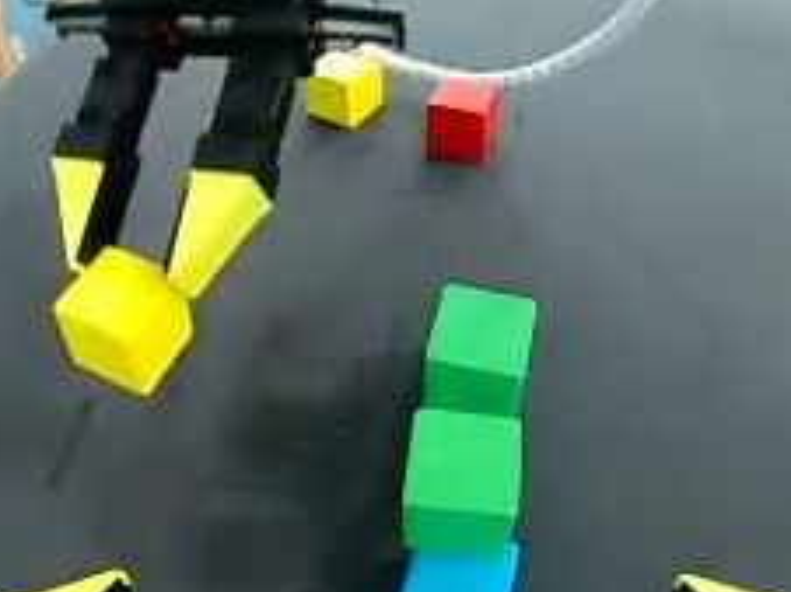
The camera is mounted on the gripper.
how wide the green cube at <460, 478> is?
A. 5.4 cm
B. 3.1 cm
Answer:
B
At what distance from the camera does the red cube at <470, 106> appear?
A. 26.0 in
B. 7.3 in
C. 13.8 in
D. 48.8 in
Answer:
C
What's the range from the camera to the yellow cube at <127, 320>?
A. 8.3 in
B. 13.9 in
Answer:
A
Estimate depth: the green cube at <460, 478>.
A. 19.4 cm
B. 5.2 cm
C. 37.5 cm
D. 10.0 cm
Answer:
A
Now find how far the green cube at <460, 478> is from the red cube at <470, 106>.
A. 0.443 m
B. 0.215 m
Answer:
B
